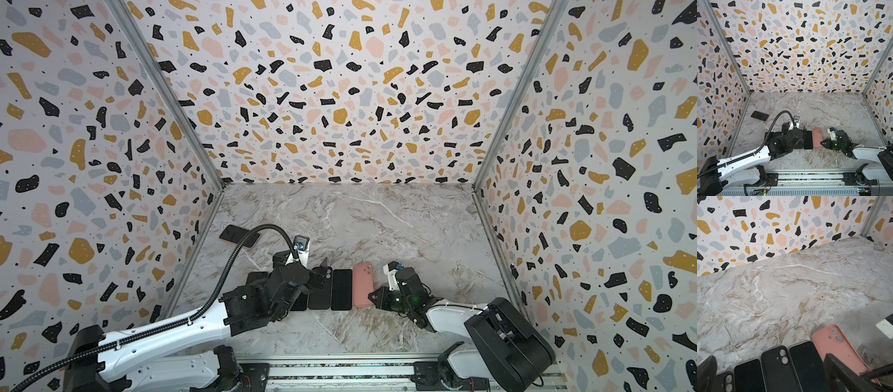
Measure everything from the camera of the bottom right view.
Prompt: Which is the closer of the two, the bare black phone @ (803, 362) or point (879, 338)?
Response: the bare black phone @ (803, 362)

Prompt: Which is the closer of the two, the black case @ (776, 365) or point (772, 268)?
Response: the black case @ (776, 365)

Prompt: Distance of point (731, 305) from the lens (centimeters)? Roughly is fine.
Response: 37 centimeters

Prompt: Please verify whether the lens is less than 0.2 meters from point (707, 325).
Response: no

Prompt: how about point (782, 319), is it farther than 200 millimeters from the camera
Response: yes

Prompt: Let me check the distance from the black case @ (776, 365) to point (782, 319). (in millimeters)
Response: 128 millimeters

